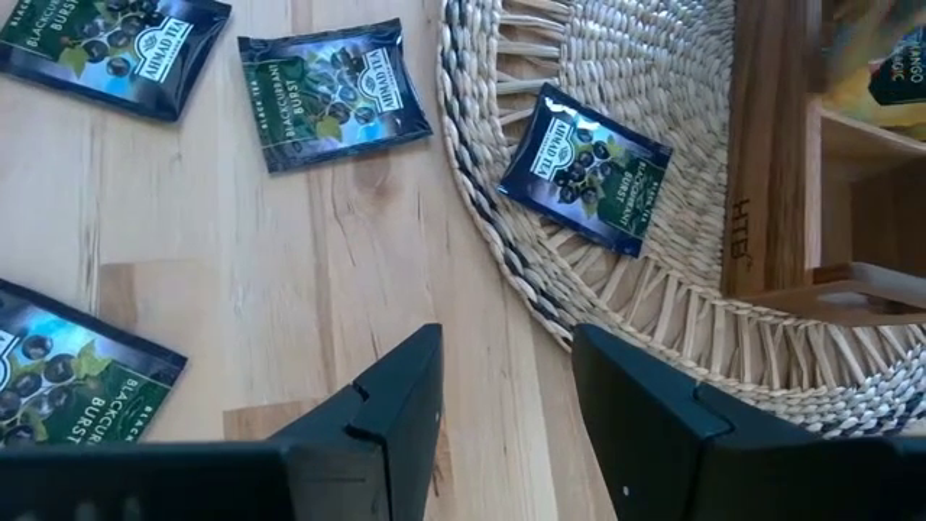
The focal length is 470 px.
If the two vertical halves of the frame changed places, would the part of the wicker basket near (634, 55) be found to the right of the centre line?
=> no
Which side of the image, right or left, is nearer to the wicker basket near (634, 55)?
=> right
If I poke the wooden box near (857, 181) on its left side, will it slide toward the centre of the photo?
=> no
